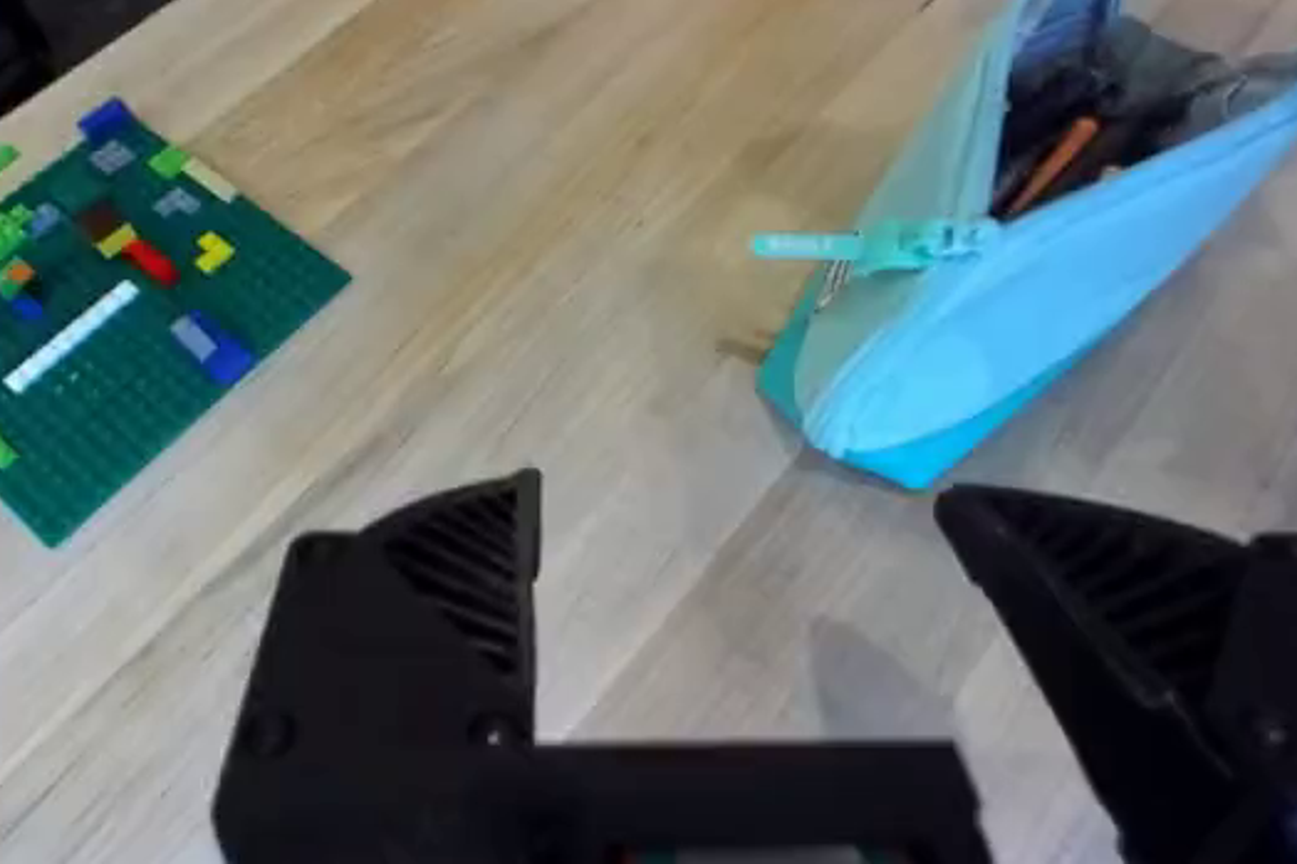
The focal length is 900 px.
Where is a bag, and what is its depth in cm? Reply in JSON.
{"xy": [956, 305], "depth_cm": 27.9}
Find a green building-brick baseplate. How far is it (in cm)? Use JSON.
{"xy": [120, 397], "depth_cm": 37.1}
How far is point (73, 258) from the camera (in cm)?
39.9
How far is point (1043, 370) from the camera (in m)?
0.33
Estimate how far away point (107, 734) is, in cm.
31.5
